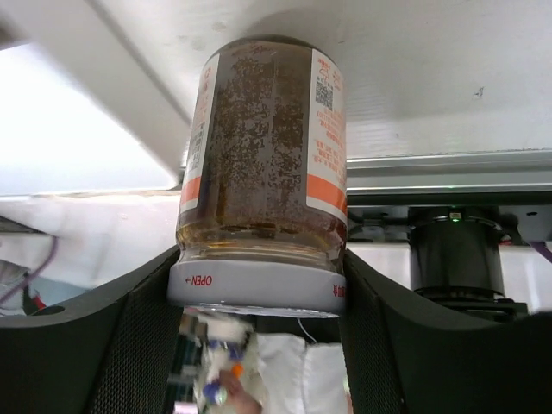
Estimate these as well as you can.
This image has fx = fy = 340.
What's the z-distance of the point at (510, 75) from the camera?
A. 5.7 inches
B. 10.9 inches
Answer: A.
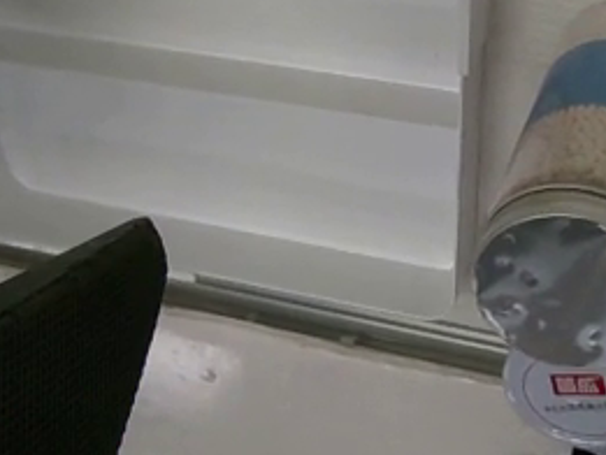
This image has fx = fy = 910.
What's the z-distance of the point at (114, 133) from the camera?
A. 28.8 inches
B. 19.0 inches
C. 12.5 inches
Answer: B.
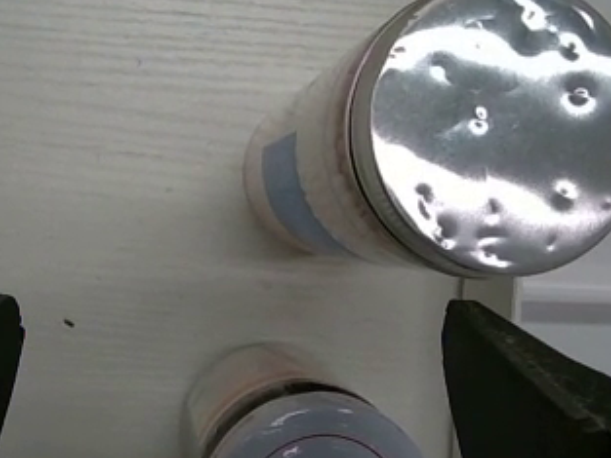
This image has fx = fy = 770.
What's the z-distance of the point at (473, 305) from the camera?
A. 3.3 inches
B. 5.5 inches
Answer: B.
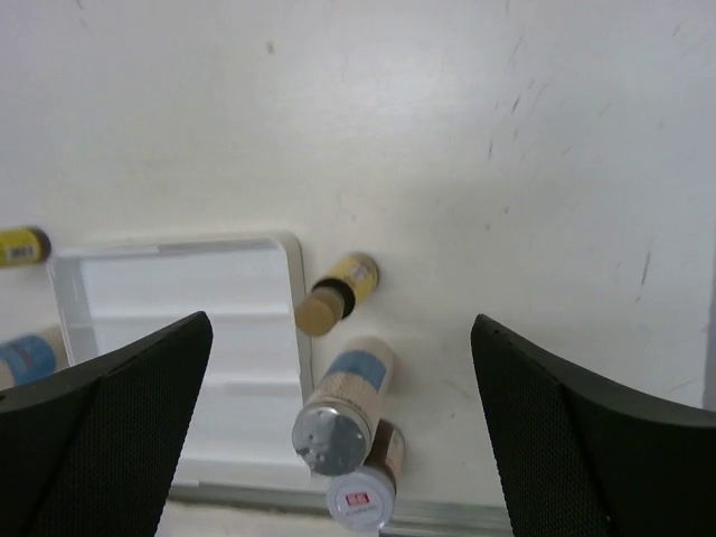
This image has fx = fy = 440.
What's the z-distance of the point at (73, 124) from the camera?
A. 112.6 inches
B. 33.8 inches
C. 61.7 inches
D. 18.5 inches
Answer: D.
